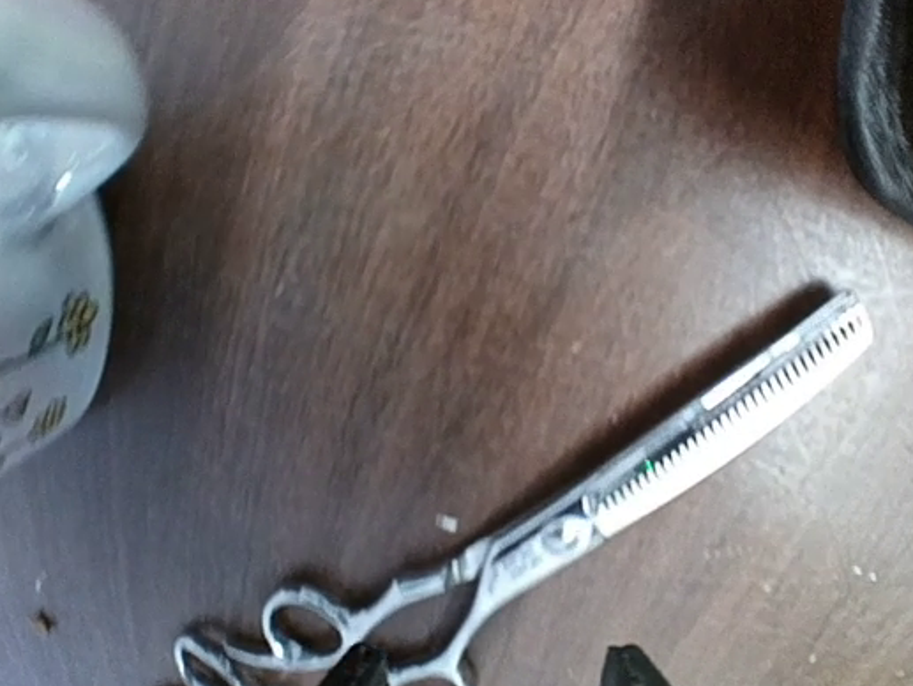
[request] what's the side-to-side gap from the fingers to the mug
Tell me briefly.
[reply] Estimate: 4.6 cm left.
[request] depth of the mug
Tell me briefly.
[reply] It's roughly 4.2 cm from the lens.
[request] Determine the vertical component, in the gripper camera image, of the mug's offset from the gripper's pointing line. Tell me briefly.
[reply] Roughly 9.3 cm up.
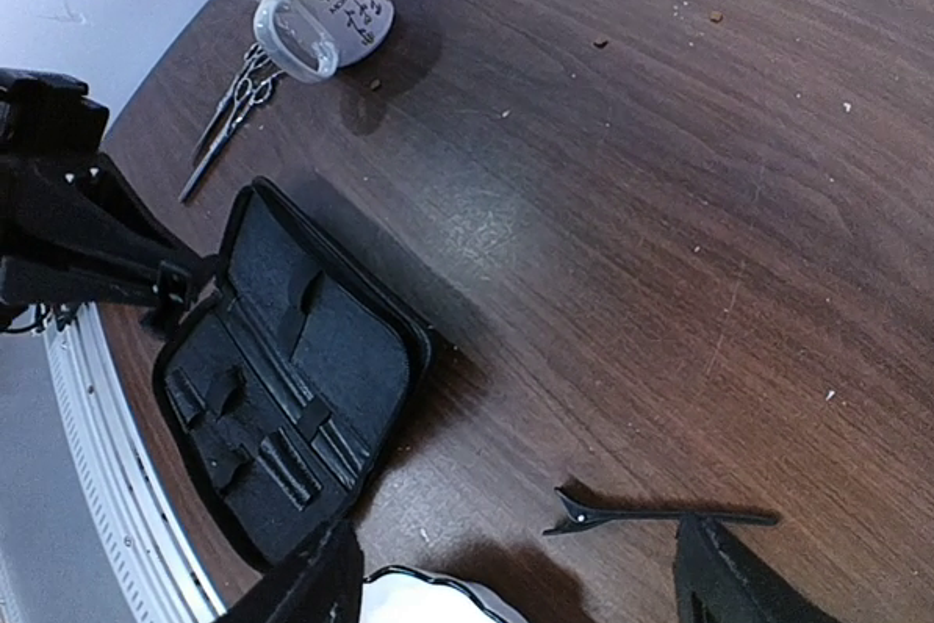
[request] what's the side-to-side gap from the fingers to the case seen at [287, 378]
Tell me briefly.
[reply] Estimate: 15.3 cm left.
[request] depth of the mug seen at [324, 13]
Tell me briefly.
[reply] It's roughly 36.8 cm from the lens.
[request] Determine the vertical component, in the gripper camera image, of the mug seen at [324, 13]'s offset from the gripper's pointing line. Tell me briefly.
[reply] Roughly 12.0 cm up.
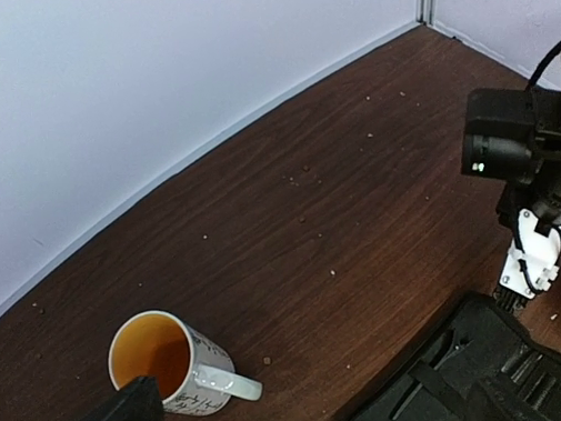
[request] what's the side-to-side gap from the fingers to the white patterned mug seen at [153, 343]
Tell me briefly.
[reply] Estimate: 15.9 cm left.
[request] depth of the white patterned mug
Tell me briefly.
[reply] It's roughly 33.5 cm from the lens.
